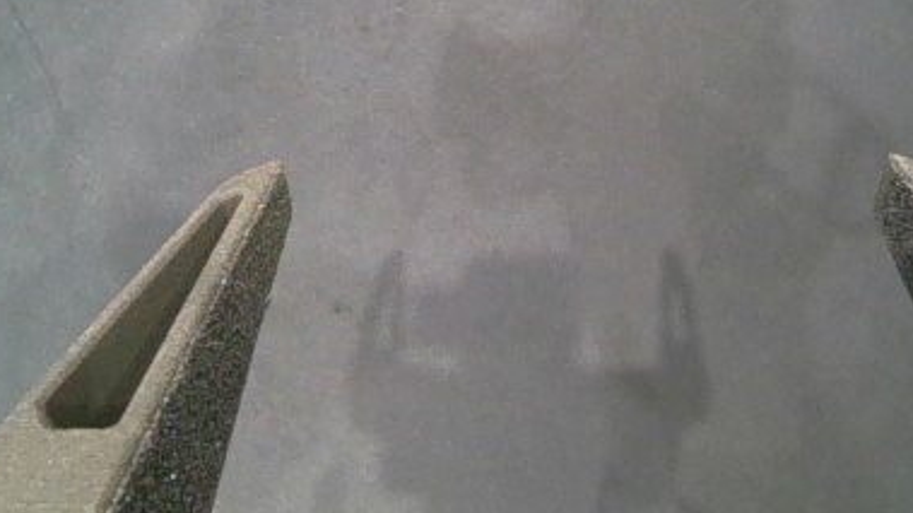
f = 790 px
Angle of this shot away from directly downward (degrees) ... 3
